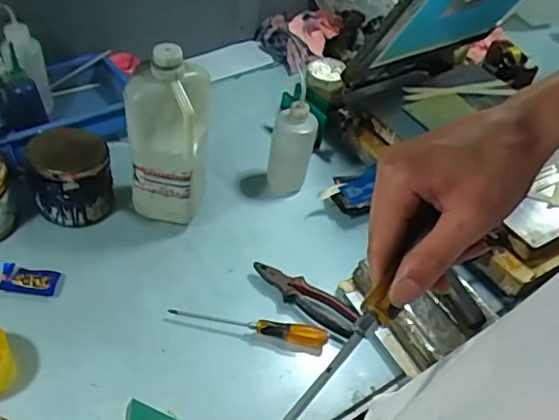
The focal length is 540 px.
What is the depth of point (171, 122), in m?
0.812
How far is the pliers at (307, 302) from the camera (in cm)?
86.0
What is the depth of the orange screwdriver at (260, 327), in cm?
82.4
